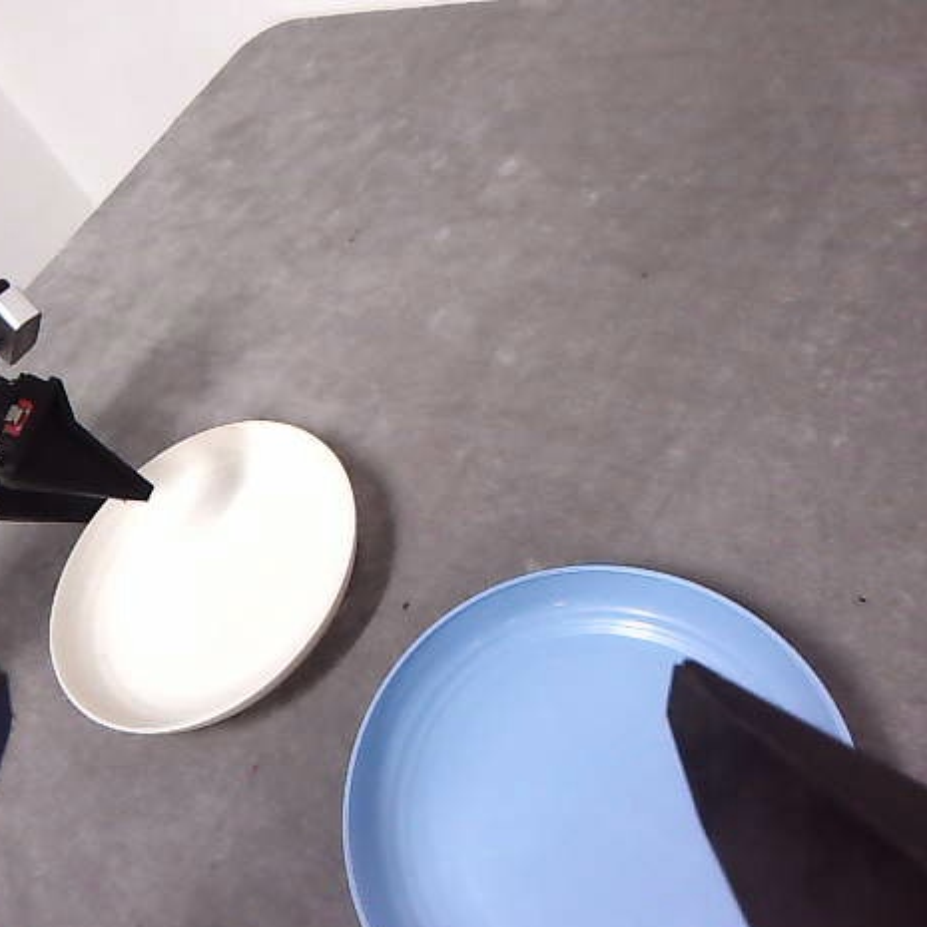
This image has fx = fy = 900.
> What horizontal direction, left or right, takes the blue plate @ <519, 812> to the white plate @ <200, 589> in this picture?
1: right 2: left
2
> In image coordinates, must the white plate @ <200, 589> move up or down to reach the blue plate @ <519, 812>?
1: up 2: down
2
